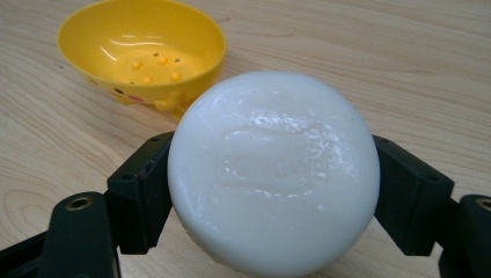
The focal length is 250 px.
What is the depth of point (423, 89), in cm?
18.5
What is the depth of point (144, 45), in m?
0.201
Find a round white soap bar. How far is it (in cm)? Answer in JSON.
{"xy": [275, 176], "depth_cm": 6.8}
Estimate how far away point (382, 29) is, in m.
0.217
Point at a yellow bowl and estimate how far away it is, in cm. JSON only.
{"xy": [141, 46], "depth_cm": 20.1}
